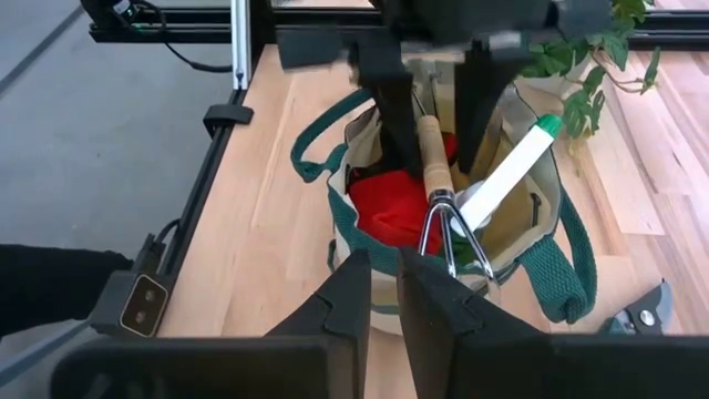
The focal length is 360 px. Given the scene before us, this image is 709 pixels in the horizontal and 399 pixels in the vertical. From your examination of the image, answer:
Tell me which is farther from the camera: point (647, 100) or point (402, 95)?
point (647, 100)

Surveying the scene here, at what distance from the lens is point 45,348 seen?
1.090m

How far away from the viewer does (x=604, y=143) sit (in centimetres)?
41.7

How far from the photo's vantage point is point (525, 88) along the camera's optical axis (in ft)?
1.424

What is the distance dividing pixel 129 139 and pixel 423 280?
74.07 inches

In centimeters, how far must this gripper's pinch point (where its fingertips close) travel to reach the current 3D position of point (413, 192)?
12.2

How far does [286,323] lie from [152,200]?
1571 millimetres

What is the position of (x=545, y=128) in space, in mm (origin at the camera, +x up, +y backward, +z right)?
(43, -207, 112)

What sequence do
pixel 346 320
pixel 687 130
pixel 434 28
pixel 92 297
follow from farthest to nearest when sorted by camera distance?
pixel 92 297 → pixel 687 130 → pixel 434 28 → pixel 346 320

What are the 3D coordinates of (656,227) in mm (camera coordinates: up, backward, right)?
(-26, -354, 302)

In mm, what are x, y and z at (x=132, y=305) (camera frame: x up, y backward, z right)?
(-81, -280, -172)

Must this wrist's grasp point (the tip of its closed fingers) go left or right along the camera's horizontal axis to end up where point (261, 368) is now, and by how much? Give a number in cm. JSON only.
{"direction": "left", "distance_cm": 1.9}

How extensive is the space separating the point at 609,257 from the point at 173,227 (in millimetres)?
432

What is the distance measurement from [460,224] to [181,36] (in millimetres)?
564

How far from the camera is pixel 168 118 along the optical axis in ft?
5.559

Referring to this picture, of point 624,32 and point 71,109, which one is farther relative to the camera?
point 71,109

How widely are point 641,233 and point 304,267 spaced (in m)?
0.333

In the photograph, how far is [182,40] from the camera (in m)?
0.571

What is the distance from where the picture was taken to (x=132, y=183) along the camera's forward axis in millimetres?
1478

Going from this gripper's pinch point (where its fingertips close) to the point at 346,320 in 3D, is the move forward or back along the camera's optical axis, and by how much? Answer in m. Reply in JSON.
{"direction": "back", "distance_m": 0.046}

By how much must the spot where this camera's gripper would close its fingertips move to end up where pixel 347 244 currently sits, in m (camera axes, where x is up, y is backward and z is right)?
(-0.006, -0.099, -0.013)

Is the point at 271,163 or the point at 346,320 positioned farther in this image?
the point at 271,163

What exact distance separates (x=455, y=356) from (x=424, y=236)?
0.138 meters

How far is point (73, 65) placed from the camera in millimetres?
1972

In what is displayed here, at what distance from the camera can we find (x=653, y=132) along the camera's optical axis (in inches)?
16.72

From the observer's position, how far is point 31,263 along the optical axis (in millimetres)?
629

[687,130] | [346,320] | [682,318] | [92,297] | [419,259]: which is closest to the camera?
[346,320]
